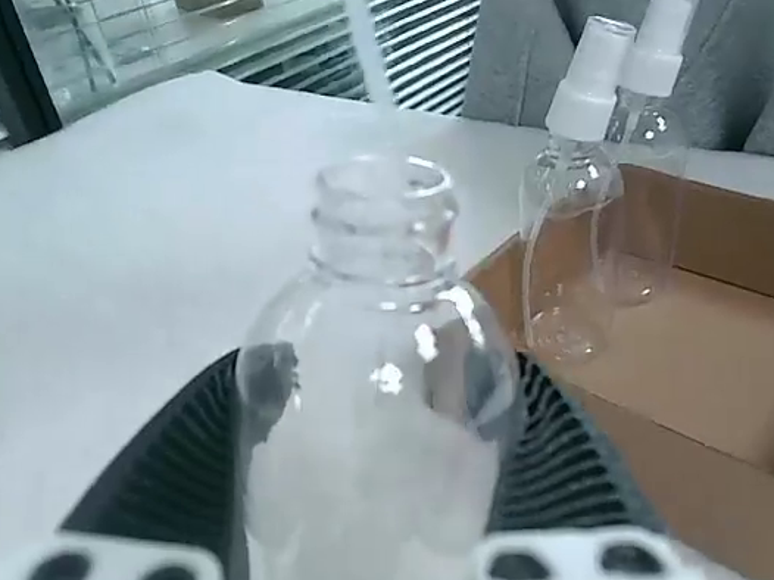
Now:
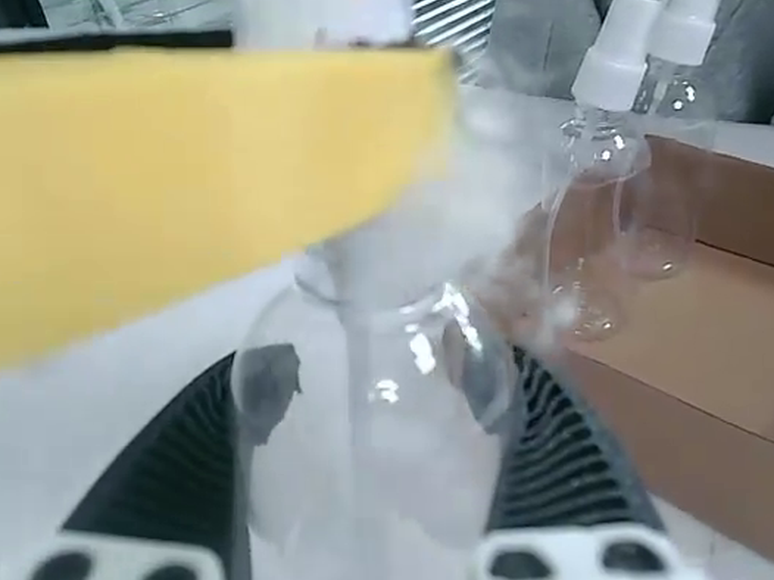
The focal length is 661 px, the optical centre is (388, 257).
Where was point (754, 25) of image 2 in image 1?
[723, 56]
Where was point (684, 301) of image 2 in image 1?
[663, 325]
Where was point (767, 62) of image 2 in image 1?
[736, 91]
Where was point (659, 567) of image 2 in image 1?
on the gripper
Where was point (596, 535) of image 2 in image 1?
on the gripper
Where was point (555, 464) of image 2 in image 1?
on the gripper
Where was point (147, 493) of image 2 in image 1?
on the gripper
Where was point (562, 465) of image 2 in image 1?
on the gripper
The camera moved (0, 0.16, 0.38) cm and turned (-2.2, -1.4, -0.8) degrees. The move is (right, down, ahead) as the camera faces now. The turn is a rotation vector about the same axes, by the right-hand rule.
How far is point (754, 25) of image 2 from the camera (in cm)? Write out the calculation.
Match in image 1: (723, 56)
Lens distortion: small
Corrected for the turn = (723, 56) rotated by (2.2, 1.4, 0.8) degrees = (751, 30)
Shift in y = 30 - 25 = 5 px, too small to triangulate
Estimated depth ≈ 40.9 cm
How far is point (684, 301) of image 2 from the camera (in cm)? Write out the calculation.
Match in image 1: (663, 325)
Lens distortion: small
Corrected for the turn = (663, 325) rotated by (2.2, 1.4, 0.8) degrees = (680, 304)
Shift in x = 680 - 684 = -4 px, too small to triangulate
Estimated depth ≈ 31.6 cm
